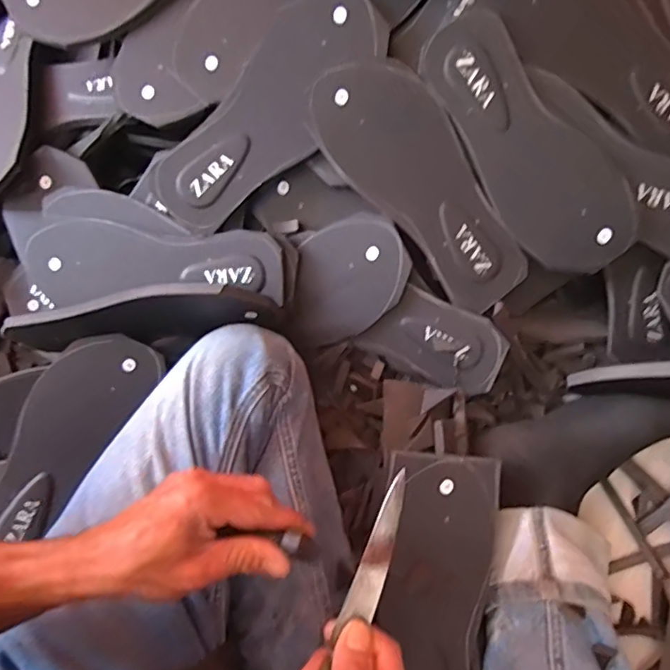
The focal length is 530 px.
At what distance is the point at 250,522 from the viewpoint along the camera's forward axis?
323 mm

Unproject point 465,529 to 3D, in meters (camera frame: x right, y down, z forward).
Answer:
(0.113, 0.168, 0.448)

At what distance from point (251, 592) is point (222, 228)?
325 millimetres

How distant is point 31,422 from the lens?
506 millimetres

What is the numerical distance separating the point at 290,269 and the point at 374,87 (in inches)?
6.91

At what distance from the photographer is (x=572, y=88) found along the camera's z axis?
1.483ft

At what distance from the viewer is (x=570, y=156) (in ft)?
1.505

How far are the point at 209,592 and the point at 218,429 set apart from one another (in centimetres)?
12.6

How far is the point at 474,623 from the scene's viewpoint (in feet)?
1.412

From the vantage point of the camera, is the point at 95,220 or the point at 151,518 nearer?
the point at 151,518

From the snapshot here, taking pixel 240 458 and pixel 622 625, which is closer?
pixel 240 458

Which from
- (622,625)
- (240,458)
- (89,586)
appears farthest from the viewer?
(622,625)

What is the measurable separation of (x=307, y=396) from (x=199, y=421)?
0.101 meters

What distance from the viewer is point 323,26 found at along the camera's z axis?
46.1 cm

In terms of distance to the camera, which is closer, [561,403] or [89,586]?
[89,586]

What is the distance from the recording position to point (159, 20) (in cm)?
49.4

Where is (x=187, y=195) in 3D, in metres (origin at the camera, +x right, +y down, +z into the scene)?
(-0.135, -0.129, 0.494)

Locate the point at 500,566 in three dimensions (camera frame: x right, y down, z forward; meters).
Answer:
(0.144, 0.201, 0.448)

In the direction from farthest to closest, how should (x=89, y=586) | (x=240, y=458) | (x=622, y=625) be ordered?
(x=622, y=625) → (x=240, y=458) → (x=89, y=586)

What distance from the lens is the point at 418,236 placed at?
48.8 cm

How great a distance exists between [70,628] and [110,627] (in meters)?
0.028

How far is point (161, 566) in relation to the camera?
0.304 meters

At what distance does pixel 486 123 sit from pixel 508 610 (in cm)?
41.8
